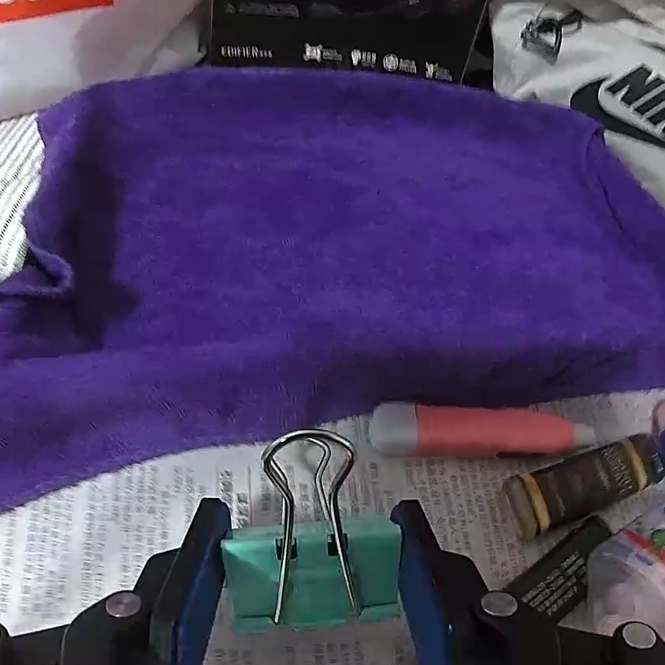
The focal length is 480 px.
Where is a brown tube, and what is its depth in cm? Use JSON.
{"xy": [577, 488], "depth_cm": 15.0}
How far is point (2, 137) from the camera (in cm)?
25.0
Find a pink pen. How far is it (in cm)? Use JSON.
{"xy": [424, 431], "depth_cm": 15.6}
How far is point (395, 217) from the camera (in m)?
0.22
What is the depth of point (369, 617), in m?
0.11
